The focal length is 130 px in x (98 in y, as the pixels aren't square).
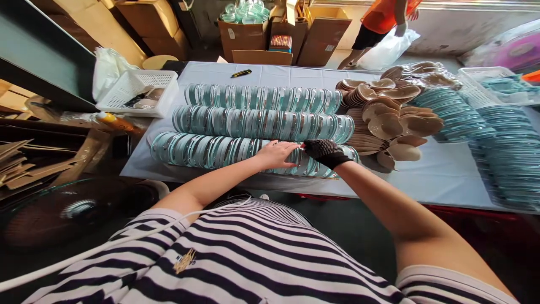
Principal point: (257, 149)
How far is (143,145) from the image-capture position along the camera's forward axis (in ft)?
2.34

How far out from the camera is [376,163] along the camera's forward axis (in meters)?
0.68

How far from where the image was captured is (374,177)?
283 mm

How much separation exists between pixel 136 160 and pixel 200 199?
25.05 inches

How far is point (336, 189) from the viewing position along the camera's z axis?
1.992ft

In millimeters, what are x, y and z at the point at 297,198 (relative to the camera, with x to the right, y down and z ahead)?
(396, 643, 1303)

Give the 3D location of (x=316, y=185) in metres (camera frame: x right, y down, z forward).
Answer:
(0.276, 0.222, 0.617)

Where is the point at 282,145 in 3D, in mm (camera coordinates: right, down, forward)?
(81, -16, 417)

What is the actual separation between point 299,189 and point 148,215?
0.54 meters

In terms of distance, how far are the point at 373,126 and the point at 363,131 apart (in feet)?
0.15

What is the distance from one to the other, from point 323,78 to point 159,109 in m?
1.10

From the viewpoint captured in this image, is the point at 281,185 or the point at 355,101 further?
the point at 355,101

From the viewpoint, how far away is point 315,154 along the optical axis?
37.5 centimetres

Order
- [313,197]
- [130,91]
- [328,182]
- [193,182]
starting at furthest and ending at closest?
1. [313,197]
2. [130,91]
3. [328,182]
4. [193,182]

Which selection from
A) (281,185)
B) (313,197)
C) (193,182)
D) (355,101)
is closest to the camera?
(193,182)

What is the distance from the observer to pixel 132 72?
0.81m

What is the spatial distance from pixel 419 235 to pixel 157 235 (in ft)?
1.30

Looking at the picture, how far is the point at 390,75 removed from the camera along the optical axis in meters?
0.90

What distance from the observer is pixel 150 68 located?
1.08 metres

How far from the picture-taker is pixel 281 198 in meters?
1.28

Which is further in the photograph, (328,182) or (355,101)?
(355,101)

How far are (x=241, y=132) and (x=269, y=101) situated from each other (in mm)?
213

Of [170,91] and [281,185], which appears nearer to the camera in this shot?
[281,185]
